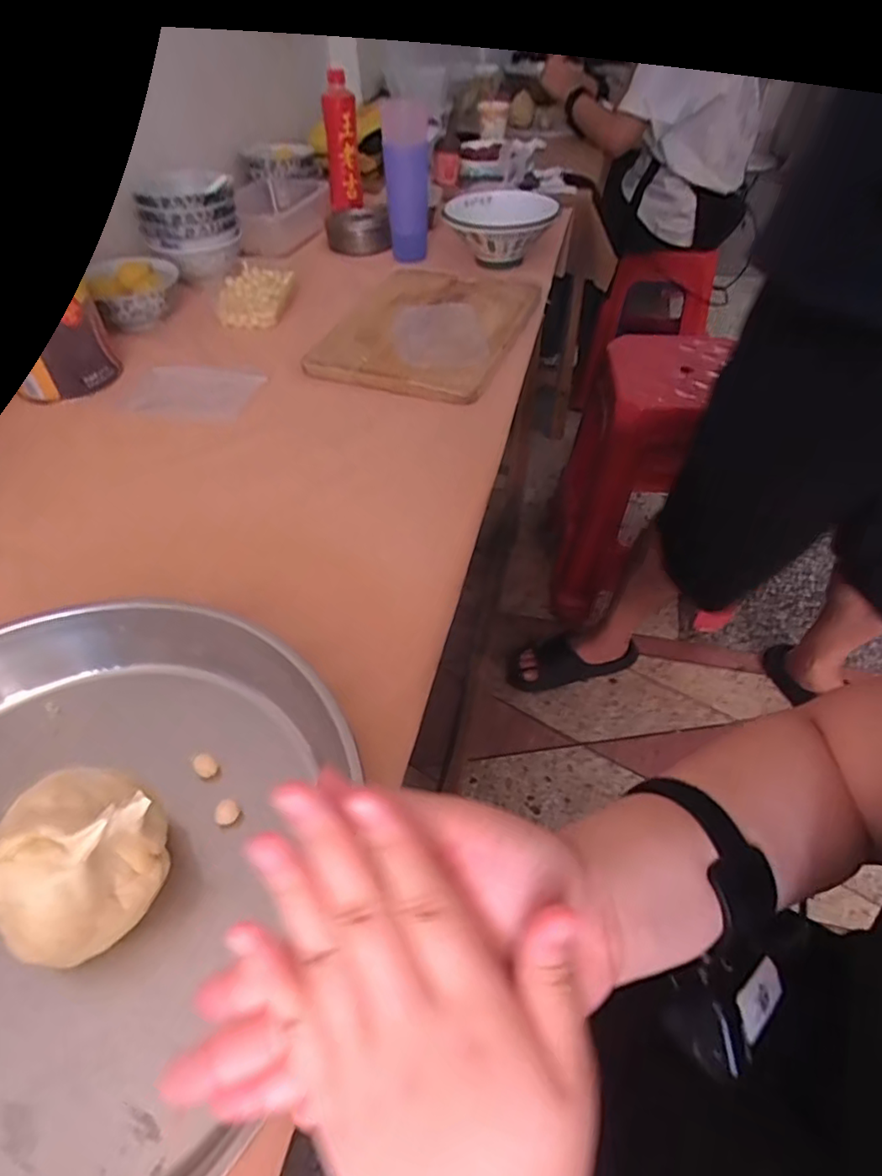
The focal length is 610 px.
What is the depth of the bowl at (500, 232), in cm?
96.2
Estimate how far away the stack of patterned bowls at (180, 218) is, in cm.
92.0
